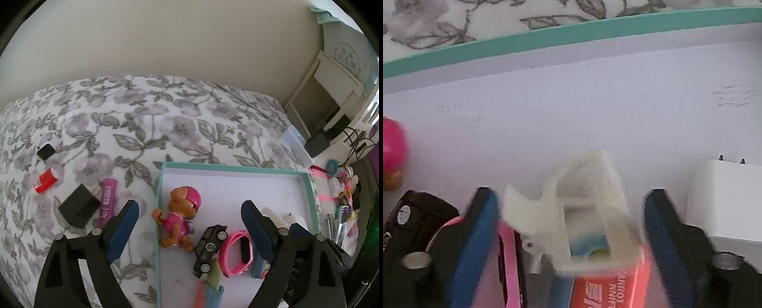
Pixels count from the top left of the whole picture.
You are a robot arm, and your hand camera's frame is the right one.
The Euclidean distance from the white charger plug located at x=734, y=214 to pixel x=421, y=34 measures two hundred thirty-seven millimetres.
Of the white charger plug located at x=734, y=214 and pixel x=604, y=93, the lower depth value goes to the white charger plug located at x=734, y=214.
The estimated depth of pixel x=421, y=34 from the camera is two hundred thirty millimetres.
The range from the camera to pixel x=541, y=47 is one hundred eighty-six millimetres.
